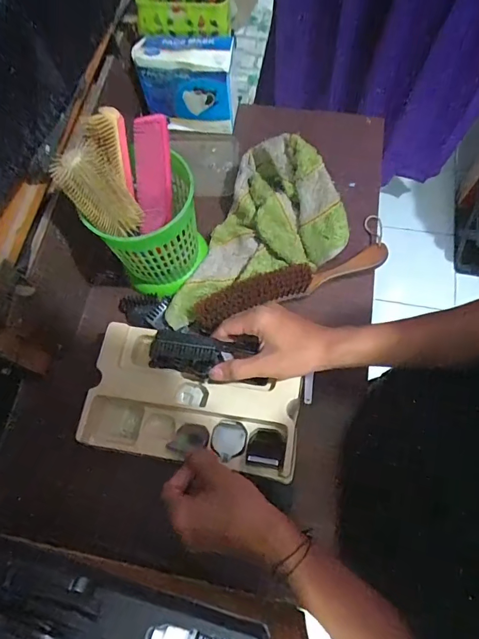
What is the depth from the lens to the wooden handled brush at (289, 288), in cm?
50.9
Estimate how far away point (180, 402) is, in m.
0.428
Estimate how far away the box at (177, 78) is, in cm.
58.8
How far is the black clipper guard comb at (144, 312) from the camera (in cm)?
52.2
